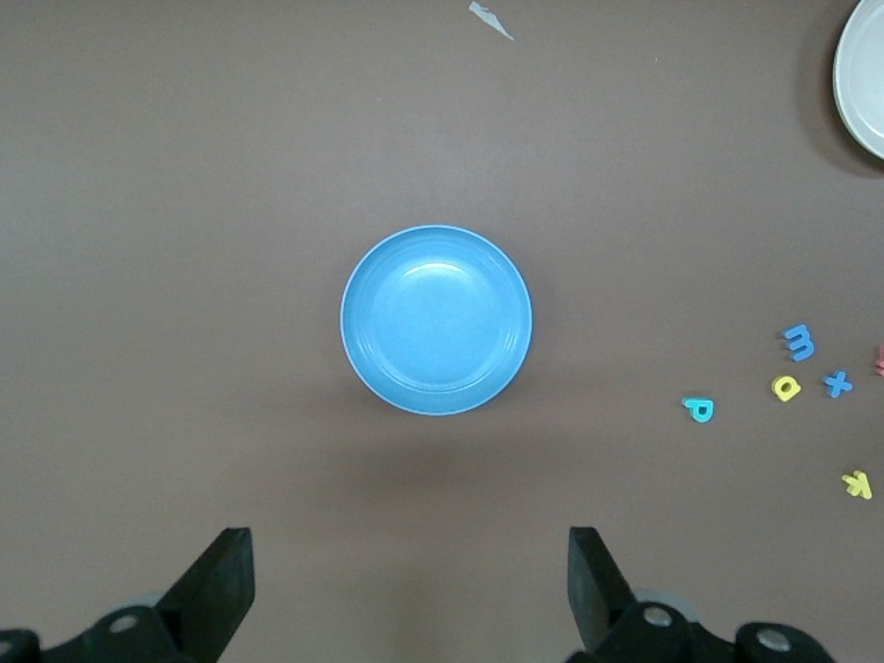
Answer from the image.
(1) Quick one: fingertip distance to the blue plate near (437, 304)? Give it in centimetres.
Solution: 41.3 cm
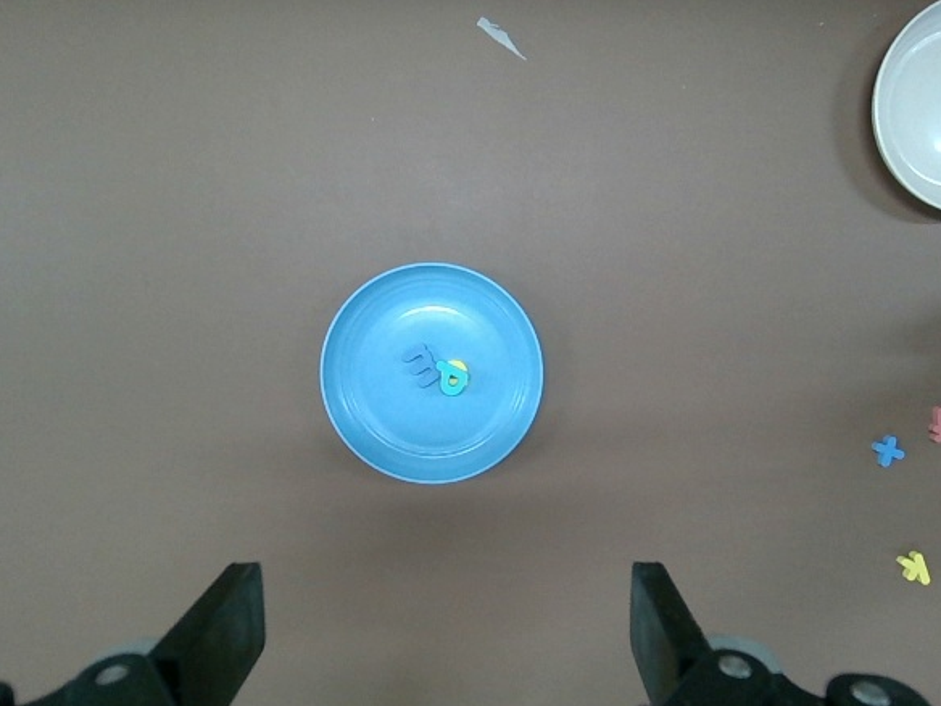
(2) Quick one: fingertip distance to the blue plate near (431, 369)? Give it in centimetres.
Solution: 40.9 cm
